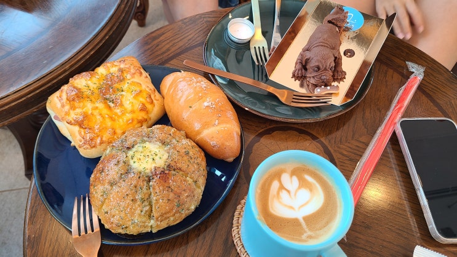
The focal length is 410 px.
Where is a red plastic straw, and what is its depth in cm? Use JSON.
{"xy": [384, 133], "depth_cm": 50.3}
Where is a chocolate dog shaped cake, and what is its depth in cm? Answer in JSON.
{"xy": [322, 56], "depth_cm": 57.8}
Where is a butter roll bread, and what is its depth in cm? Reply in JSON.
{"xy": [202, 114], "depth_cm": 47.9}
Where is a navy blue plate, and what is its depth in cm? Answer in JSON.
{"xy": [77, 172], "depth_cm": 46.2}
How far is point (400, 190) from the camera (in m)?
0.48
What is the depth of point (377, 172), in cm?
49.3
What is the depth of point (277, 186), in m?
0.39
